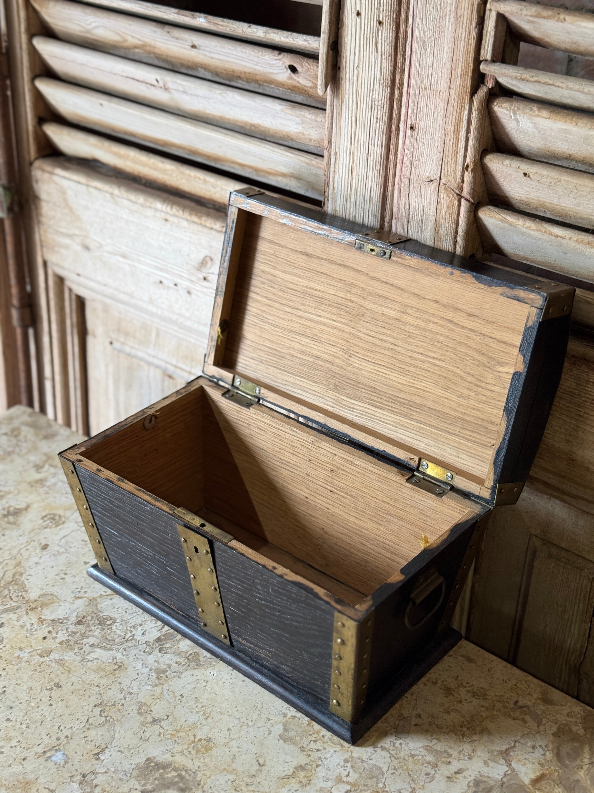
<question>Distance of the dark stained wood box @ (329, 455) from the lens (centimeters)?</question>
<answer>89.6 centimeters</answer>
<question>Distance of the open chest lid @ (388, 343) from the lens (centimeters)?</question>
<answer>86.1 centimeters</answer>
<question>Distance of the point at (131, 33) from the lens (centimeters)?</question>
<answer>97.3 centimeters</answer>
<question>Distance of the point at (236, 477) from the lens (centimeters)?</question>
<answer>97.5 centimeters</answer>
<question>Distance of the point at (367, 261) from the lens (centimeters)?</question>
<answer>85.9 centimeters</answer>
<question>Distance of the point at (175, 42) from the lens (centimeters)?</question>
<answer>94.5 centimeters</answer>
